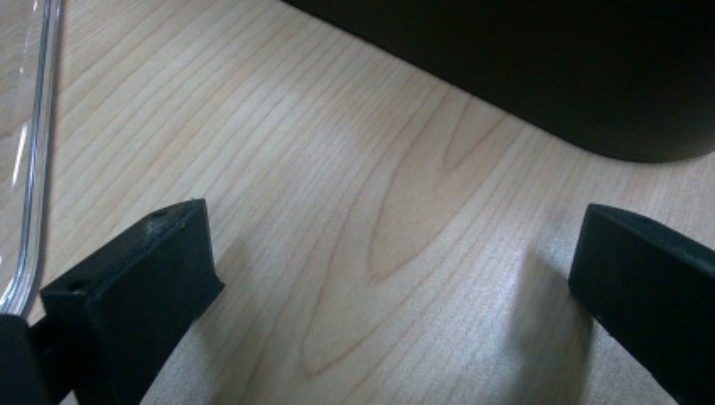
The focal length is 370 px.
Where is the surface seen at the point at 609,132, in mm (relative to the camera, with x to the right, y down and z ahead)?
(70, -19, 100)

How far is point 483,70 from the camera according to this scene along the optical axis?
0.11 meters

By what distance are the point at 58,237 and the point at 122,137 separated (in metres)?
0.03

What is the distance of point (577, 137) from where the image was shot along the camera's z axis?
0.353 ft

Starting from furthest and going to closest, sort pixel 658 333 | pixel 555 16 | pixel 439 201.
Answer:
pixel 439 201 > pixel 555 16 > pixel 658 333

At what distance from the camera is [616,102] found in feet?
0.30

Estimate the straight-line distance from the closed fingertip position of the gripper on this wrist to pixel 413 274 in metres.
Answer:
0.02

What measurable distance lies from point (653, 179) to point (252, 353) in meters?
0.12

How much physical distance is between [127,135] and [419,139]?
9.1cm

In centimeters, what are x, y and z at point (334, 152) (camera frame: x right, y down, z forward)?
(-0.7, -1.5, 11.1)

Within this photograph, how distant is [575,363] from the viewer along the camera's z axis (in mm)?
87

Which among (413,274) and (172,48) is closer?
(413,274)

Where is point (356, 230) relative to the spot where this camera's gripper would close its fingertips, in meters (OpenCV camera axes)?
(-0.010, 0.000, -0.013)

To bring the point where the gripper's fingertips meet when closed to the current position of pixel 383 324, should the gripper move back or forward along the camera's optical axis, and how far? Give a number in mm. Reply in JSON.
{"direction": "back", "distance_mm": 23}

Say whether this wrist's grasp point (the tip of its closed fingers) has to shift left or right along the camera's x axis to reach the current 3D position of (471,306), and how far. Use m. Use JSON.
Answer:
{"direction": "right", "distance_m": 0.019}

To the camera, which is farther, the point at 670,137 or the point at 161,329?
the point at 670,137

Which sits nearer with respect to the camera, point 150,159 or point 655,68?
point 655,68

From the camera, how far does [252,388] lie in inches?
3.33

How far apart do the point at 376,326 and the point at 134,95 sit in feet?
0.35

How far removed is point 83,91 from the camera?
121mm

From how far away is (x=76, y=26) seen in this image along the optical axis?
5.29 inches

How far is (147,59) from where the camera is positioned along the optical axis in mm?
127

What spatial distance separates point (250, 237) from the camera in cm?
10.0

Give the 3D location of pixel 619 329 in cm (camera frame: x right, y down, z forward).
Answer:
(5.2, 2.5, 7.2)

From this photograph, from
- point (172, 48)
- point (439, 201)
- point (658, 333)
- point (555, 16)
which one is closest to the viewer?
point (658, 333)

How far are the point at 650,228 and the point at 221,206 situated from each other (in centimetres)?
10.0
